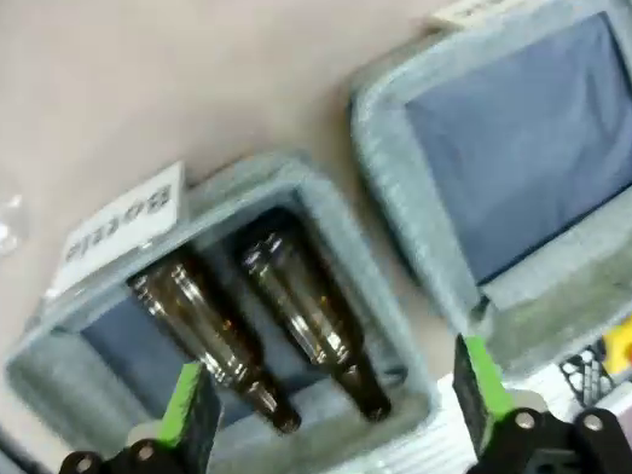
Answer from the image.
(1) Along the viewing direction, how far away is the Bottle basket at <380, 299> (centimeters)?
Solution: The z-distance from the camera to the Bottle basket at <380, 299> is 27.5 centimetres.
(2) Along the viewing direction, how far away is the point at <377, 433> (centimeters)?
Solution: The z-distance from the camera to the point at <377, 433> is 32.8 centimetres.
(3) Along the viewing direction, how far away is the point at <208, 281> (centimeters)?
Solution: The z-distance from the camera to the point at <208, 281> is 29.8 centimetres.
(4) Along the viewing direction, how far away is the point at <522, 132> (centimeters)?
Solution: The z-distance from the camera to the point at <522, 132> is 31.6 centimetres.
(5) Along the viewing direction, how far away is the point at <58, 237> (centimeters)?
Solution: The z-distance from the camera to the point at <58, 237> is 31.2 centimetres.
(6) Along the viewing direction, how far away is the point at <114, 427> (centimeters)?
Solution: The z-distance from the camera to the point at <114, 427> is 34.8 centimetres.
